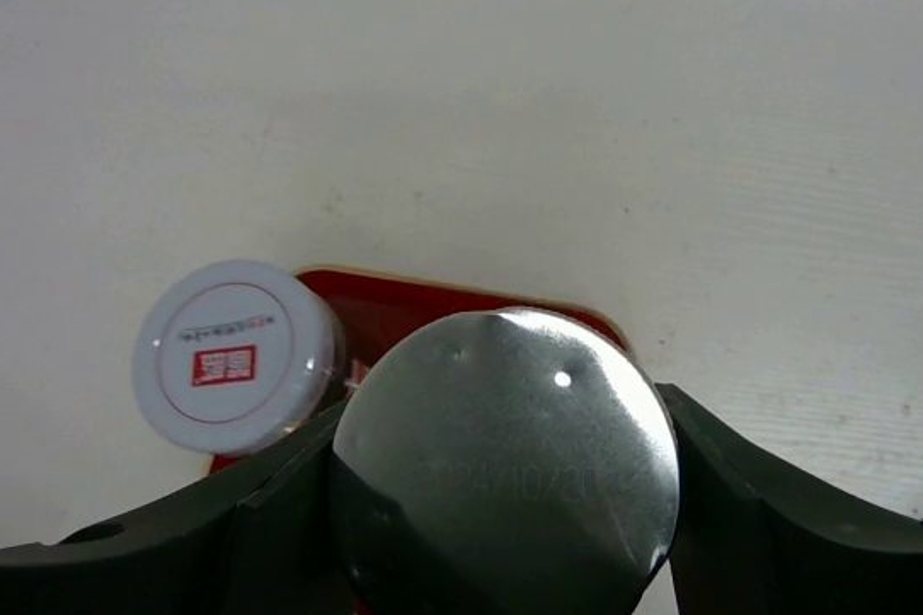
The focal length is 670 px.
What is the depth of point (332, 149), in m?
0.337
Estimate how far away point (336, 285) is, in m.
0.300
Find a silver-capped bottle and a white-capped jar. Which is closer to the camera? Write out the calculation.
Silver-capped bottle: at (503, 472), depth: about 10.5 cm
White-capped jar: at (239, 353), depth: about 20.4 cm
Compare the depths: 10.5 < 20.4
Closer: silver-capped bottle
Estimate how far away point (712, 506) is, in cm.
9.8
